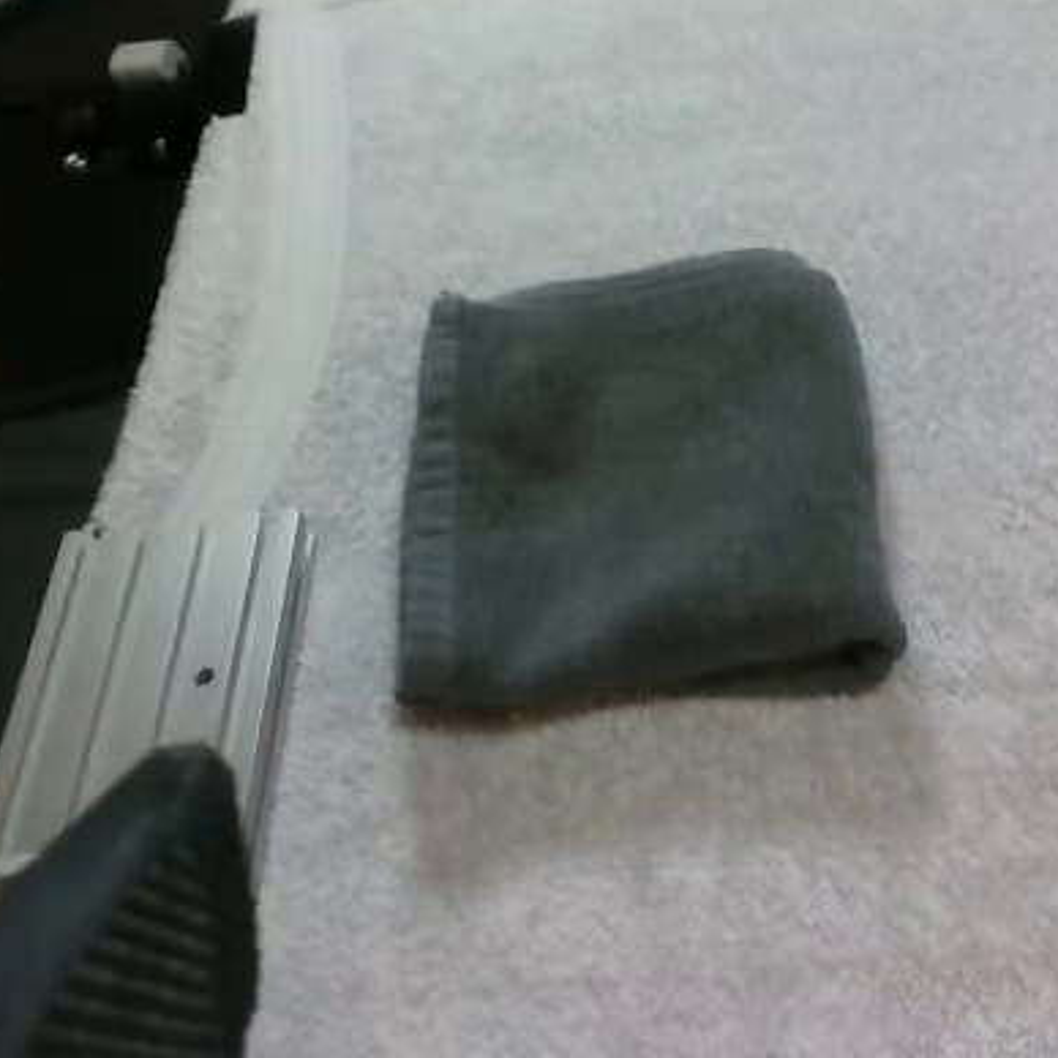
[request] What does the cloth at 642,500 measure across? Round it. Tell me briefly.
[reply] About 5 inches, judging by the image.
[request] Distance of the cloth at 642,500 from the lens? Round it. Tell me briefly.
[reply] About 19 inches from the camera.
